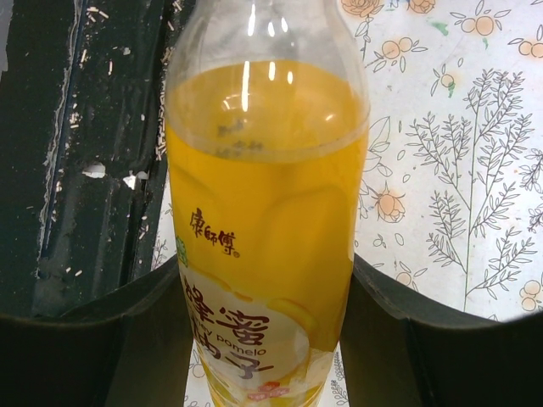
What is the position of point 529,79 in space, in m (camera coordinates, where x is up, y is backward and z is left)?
(0.081, -0.210, -0.164)

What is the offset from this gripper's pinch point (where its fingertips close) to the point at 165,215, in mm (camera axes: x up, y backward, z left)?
(13, -81, 72)

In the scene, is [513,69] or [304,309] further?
[513,69]

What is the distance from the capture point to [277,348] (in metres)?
0.096

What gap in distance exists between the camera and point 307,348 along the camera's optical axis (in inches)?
4.05

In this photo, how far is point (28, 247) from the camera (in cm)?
24.1

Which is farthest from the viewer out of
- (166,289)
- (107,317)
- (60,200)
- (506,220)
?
(60,200)

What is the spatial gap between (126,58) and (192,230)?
0.729 feet

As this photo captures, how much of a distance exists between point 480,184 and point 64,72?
0.990 ft

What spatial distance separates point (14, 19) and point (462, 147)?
0.338 m

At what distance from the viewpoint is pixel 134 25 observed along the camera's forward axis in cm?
24.7

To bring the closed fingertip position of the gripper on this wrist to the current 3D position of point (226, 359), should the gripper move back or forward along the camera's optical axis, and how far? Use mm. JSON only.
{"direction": "back", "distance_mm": 46}

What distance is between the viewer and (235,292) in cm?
8.2

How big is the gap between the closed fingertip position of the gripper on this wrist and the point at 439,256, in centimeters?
12.5

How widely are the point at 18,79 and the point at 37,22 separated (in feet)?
0.150

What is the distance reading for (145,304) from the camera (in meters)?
0.081

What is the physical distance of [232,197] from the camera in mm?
69

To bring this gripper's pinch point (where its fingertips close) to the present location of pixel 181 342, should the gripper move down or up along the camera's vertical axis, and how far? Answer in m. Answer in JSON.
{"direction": "down", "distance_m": 0.025}

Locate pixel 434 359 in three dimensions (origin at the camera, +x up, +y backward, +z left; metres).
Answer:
(-0.025, -0.055, -0.027)

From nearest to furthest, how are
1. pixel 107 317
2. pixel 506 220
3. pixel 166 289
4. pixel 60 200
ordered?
pixel 107 317 → pixel 166 289 → pixel 506 220 → pixel 60 200

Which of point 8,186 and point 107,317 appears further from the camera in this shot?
point 8,186

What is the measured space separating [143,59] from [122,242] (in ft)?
0.445

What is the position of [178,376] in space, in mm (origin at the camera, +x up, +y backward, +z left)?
(-54, -104, 29)

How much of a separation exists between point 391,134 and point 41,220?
10.03 inches

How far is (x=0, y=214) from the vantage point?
0.801ft

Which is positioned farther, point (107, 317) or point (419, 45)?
point (419, 45)

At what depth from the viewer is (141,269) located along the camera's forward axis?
236 millimetres
